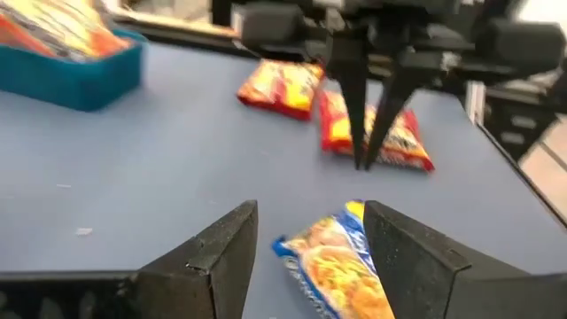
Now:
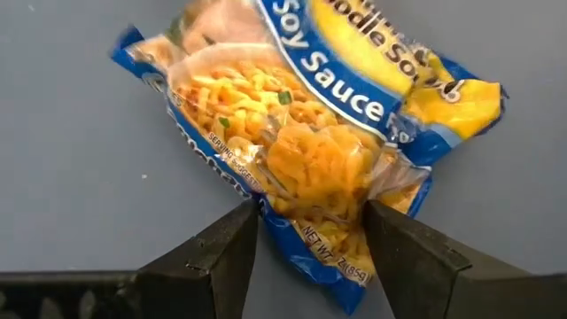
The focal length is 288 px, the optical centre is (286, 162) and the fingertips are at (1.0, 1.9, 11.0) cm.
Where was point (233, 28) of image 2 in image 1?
[334, 240]
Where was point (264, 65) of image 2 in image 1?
[348, 258]
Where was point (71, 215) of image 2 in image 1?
out of view
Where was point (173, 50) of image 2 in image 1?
[306, 245]
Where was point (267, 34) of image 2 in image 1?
[348, 245]
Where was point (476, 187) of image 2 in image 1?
out of view
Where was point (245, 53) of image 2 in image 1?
[340, 251]
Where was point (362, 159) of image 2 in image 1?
out of view
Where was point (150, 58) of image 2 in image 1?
[294, 247]
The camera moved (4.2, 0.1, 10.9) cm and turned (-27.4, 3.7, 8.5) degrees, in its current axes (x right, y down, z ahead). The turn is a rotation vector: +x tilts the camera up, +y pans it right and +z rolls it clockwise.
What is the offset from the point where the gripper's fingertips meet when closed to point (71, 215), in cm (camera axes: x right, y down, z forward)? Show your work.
Match in image 1: out of view, so can't triangulate
Depth by eye ≈ 10.3 cm
Right of the camera = (x − centre x) × depth ÷ focal length = (71 − 286) × 10.3 ÷ 288 = -7.7 cm
Down from the camera = (y − centre y) × depth ÷ focal length = (215 − 162) × 10.3 ÷ 288 = 1.9 cm
From the fingertips = (right, down, depth) − fingertips = (-7.7, 1.9, 10.3) − (1.0, 1.9, 11.0) = (-8.7, 0.0, -0.7) cm
Between the fingers? no
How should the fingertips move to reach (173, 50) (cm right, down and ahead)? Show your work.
Match in image 1: (306, 245)
Lens distortion: small
With the camera's turn undone = (306, 245) rotated by (27.4, -3.7, -8.5) degrees = (288, 102)
Parallax in x = 288 − 173 = 115 px
Pixels from centre = 288 − 286 = 2 px
Depth = (focal length × move right − pixels from centre × move ahead) ÷ parallax = (288 × 4.2 − 2 × 10.9) ÷ 115 = (1209.6 − 21.8) ÷ 115 = 1187.8 ÷ 115 = 10.3 cm
Right of the camera = (x − centre x) × depth ÷ focal length = (173 − 286) × 10.3 ÷ 288 = -4.0 cm
Down from the camera = (y − centre y) × depth ÷ focal length = (50 − 162) × 10.3 ÷ 288 = -4.0 cm
From the fingertips = (right, down, depth) − fingertips = (-4.0, -4.0, 10.3) − (1.0, 1.9, 11.0) = (-5.0, -5.9, -0.7) cm
Between the fingers? no
